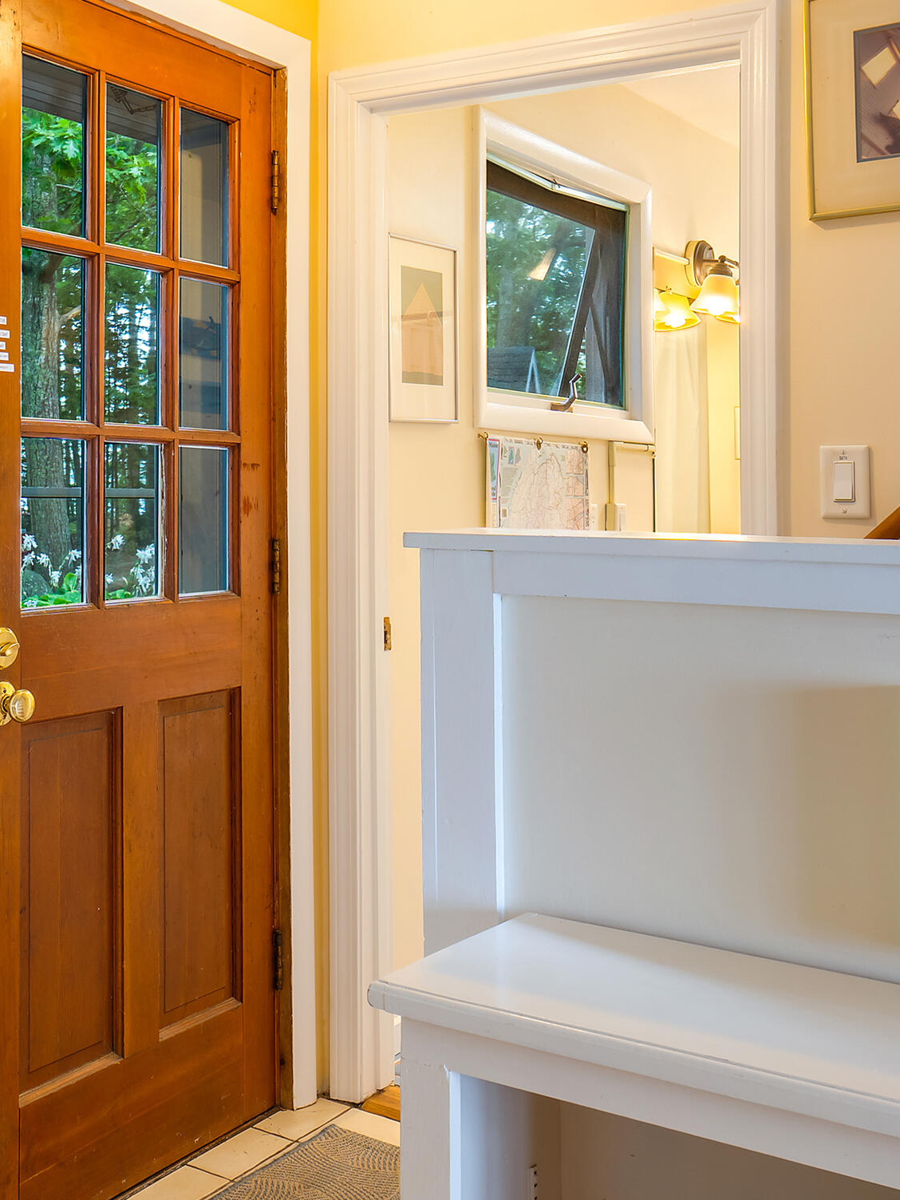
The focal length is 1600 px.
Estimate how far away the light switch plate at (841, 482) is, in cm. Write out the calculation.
Opposite edges: (844, 445), (844, 518)
True size ≈ 12.1 cm
Apparent size = 518 - 445 = 73 px
Depth = focal length · true size / apparent size = 1600 · 12.1 / 73 = 265.2 cm
